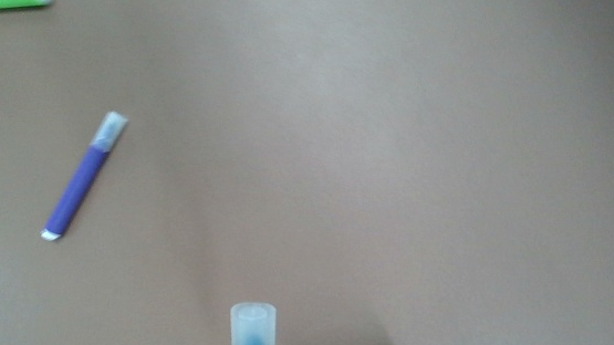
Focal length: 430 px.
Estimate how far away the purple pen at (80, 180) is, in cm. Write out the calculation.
Physical span ≈ 13.5 cm
Edge pixels: (47, 239), (119, 113)
Apparent span = √((119 - 47)² + (239 - 113)²) = 145 px
Distance = focal length × physical span / apparent span = 430 × 13.5 / 145 = 40.0 cm
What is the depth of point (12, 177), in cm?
41.4
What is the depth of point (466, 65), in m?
0.34
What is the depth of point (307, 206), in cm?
36.2
